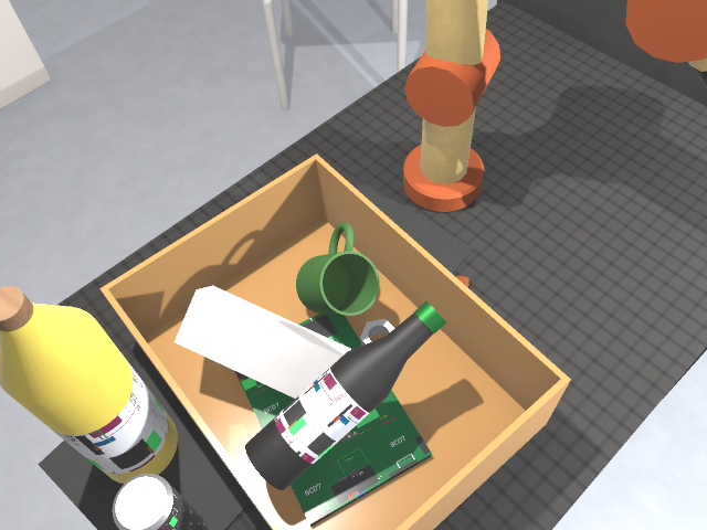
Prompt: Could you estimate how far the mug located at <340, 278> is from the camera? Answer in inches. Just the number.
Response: 31.6

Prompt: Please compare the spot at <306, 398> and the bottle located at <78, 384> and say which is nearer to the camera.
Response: bottle located at <78, 384>

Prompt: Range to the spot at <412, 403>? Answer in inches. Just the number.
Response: 29.2

